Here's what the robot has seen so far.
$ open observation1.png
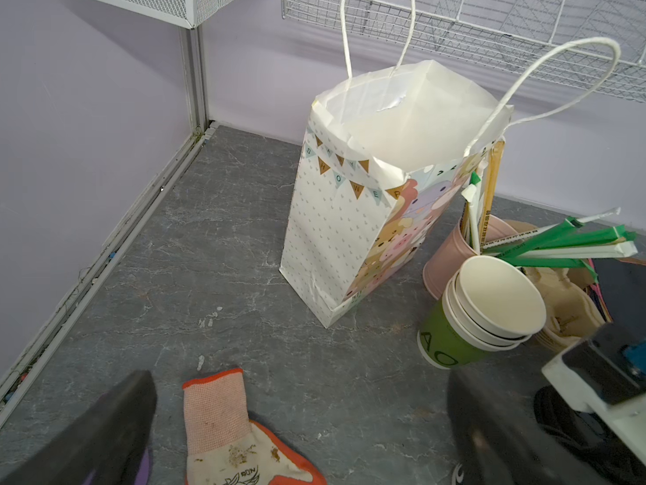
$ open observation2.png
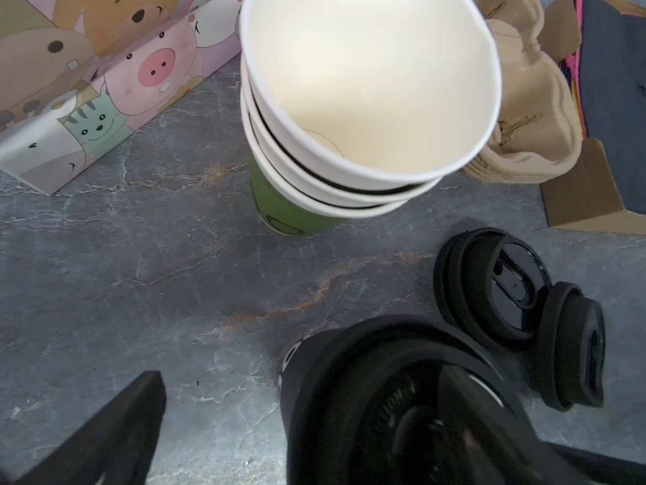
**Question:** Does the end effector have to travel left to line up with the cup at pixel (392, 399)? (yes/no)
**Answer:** no

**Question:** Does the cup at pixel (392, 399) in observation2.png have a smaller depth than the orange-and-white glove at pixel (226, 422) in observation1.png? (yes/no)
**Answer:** yes

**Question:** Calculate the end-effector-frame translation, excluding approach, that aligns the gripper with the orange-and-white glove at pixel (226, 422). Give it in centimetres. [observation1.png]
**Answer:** left 7.0 cm and down 23.3 cm

